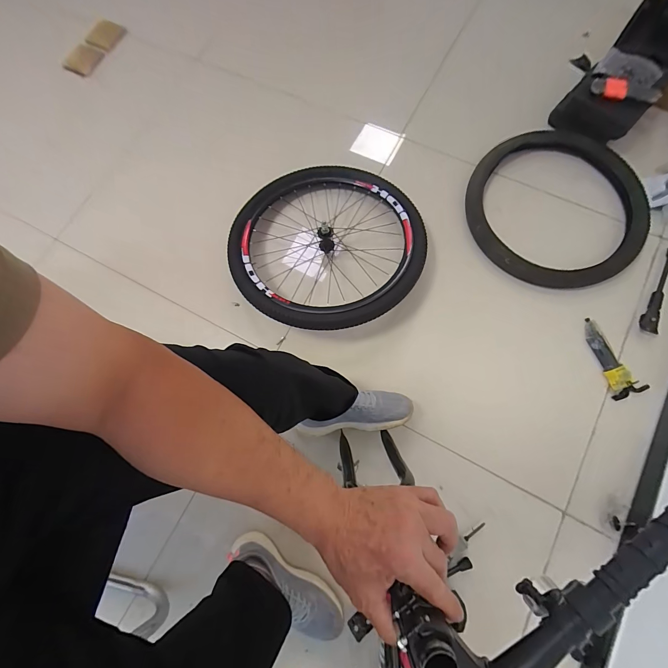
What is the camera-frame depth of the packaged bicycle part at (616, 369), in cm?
82.7
